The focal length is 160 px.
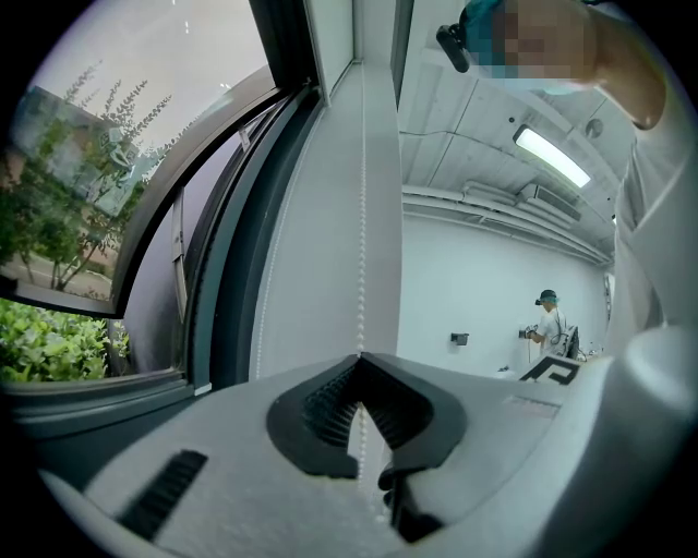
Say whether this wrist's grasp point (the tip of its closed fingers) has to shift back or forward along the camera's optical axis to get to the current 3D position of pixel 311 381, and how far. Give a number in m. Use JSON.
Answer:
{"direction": "back", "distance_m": 0.035}

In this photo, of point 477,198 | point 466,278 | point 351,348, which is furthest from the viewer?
point 466,278

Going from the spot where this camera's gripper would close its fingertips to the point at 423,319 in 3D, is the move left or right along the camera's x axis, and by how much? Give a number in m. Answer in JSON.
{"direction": "right", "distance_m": 0.768}

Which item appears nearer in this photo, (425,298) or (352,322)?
(352,322)

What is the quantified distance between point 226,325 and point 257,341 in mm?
57

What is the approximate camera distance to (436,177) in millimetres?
1651

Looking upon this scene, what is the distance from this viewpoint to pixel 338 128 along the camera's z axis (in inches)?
13.45

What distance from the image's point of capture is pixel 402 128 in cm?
105.3

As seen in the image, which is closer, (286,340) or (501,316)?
(286,340)

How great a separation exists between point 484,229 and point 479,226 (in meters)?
0.150

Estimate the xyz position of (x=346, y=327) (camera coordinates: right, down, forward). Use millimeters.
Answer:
(-9, 74, 239)

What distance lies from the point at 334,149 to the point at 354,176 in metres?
0.103

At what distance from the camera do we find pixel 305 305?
25.0 centimetres

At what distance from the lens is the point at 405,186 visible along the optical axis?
153.0 centimetres

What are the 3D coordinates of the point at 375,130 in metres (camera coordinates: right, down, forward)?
(0.059, -0.376, 0.333)

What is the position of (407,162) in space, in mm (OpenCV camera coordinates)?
(605, -1275, 1556)

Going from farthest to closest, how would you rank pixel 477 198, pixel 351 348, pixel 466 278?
pixel 466 278, pixel 477 198, pixel 351 348

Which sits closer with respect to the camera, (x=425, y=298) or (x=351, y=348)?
(x=351, y=348)

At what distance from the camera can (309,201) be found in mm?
291

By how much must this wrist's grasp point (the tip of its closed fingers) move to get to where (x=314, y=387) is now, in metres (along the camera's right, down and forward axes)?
(-0.026, 0.000, -0.039)

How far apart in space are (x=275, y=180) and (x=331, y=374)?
0.326m

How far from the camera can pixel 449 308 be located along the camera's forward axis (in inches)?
66.70

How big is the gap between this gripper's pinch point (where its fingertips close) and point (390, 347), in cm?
13.5

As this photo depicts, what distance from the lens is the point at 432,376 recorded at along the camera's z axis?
0.072 m

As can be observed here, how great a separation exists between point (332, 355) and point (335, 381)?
6.37 inches

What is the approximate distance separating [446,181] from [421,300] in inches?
58.11

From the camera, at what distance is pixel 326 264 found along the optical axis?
0.263m
